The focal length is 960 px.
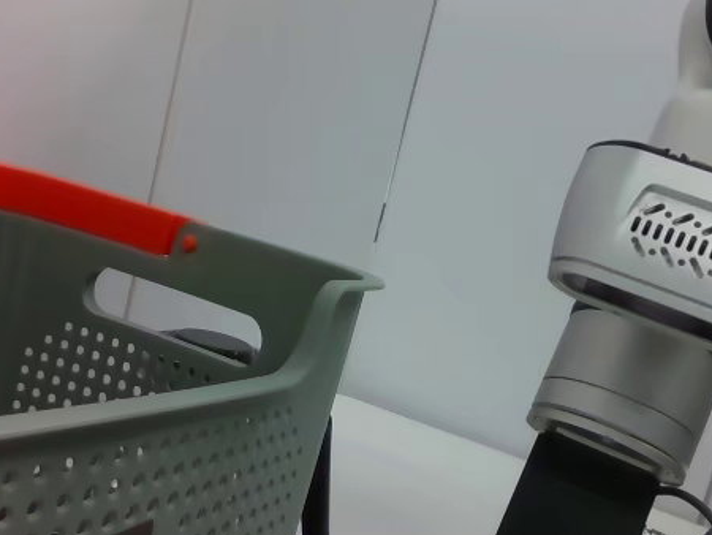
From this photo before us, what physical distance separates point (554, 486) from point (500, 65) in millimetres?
674

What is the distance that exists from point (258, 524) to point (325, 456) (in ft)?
0.498

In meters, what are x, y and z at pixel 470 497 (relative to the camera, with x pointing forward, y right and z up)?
(0.771, 0.092, -0.186)

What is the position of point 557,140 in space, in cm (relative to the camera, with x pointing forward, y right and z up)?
(91.9, 19.0, 12.0)

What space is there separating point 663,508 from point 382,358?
0.308 m

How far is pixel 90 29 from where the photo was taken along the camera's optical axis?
59.7cm

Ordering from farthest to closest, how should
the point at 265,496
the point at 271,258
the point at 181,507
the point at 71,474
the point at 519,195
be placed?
the point at 519,195 → the point at 271,258 → the point at 265,496 → the point at 181,507 → the point at 71,474

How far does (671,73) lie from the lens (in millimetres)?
875

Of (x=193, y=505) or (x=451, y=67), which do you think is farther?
(x=451, y=67)

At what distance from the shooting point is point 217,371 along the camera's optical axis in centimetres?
47.6

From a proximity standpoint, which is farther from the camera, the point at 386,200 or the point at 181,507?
the point at 386,200

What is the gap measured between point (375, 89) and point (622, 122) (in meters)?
0.238

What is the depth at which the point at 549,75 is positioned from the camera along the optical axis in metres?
0.923

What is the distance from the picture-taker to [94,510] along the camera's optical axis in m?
0.278

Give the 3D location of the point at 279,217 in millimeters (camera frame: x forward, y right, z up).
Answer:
(1011, -80, 52)

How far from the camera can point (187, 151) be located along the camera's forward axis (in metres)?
1.027

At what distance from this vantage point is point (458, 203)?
3.159ft

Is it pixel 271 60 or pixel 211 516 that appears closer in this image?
pixel 211 516

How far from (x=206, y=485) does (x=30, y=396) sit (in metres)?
0.219

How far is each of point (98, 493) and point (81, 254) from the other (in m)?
0.255

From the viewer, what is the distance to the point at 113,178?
64.4 cm

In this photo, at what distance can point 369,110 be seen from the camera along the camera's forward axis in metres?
0.966

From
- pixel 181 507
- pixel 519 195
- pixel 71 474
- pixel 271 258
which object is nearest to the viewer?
pixel 71 474
